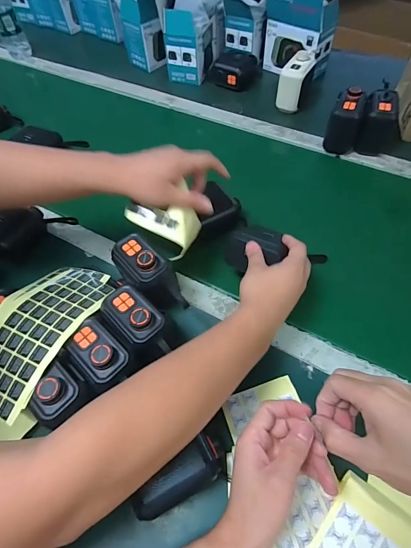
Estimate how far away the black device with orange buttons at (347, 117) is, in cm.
63.8
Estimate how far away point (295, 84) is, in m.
0.694
